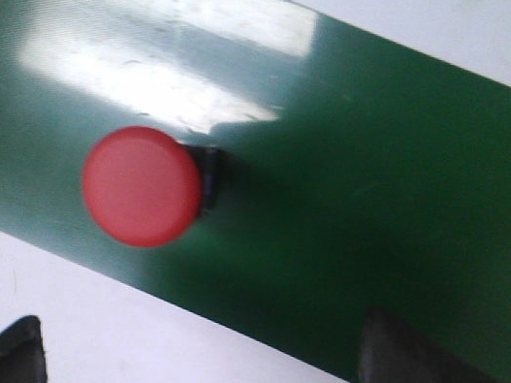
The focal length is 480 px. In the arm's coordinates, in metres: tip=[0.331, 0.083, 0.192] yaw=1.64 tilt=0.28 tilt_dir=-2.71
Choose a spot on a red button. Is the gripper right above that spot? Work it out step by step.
Red button: at (142, 183)
Going straight down, the gripper lands at: (234, 262)
Offset right in the image ≈ -0.018 m
Offset up in the image ≈ 0.040 m
Image right, in the arm's axes = (cos(yaw), sin(yaw)) = (cos(1.64), sin(1.64)) = (-0.069, 0.998)
Image up, in the arm's axes = (-sin(yaw), cos(yaw)) = (-0.998, -0.069)
Move = offset right × image right + offset up × image up = -0.018 × (-0.069, 0.998) + 0.040 × (-0.998, -0.069) = (-0.039, -0.021) m
New position = tip + move = (0.331, 0.083) + (-0.039, -0.021) = (0.292, 0.062) m
Length of the move = √((-0.039)² + (-0.021)²) = 0.044 m
Lined up (within 0.02 m)? 0.044 ≥ 0.02, so no
